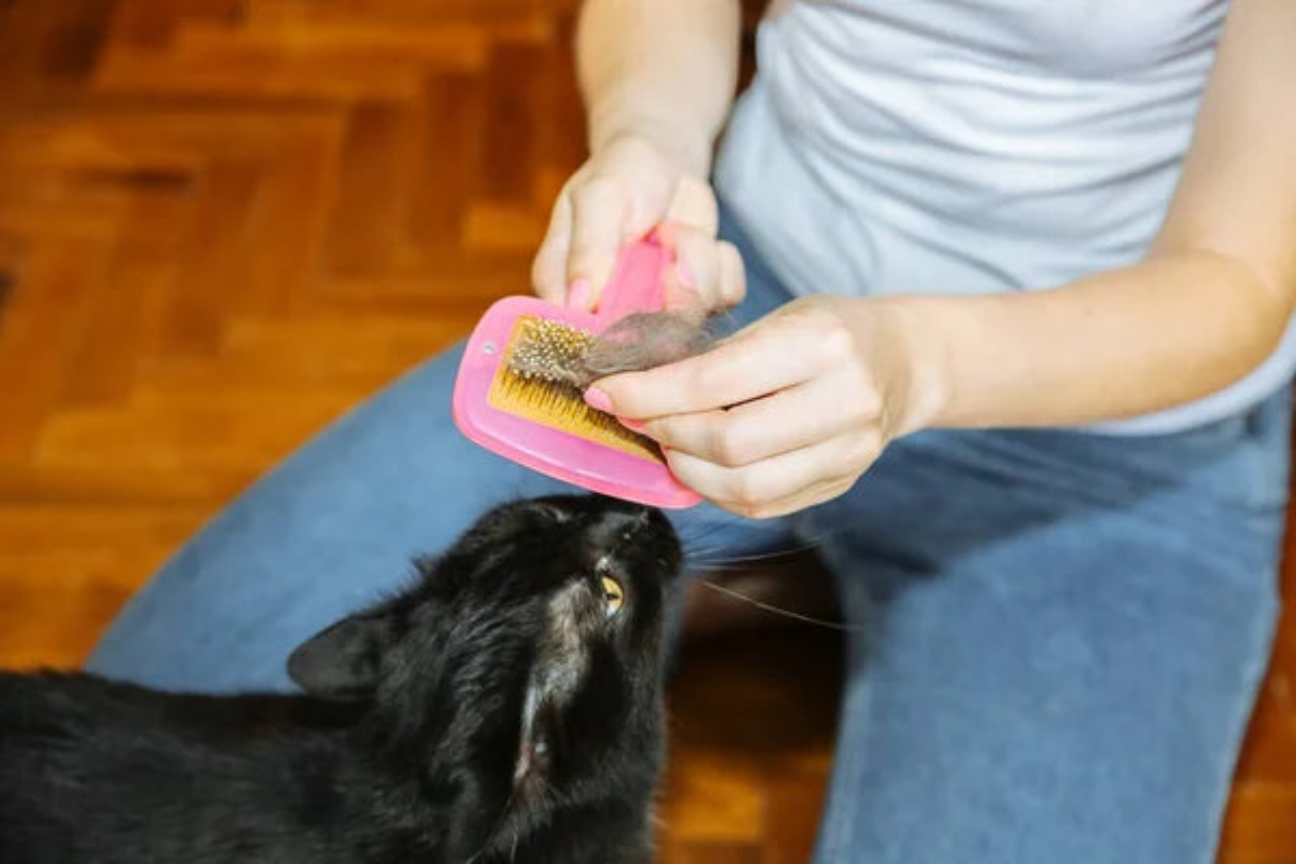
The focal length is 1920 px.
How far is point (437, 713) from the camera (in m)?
0.73
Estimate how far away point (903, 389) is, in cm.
69.3
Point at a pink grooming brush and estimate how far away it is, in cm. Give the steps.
Location: (558, 407)
Edge pixels: (547, 301), (588, 489)
Size in pixels = sqrt((588 - 547)^2 + (489 - 301)^2) = 192 px
Physical size: about 7.0 cm
Distance from the camera = focal length * physical size / size in pixels = 1920 * 7.0 / 192 = 70.0 cm
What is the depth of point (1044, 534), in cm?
86.3
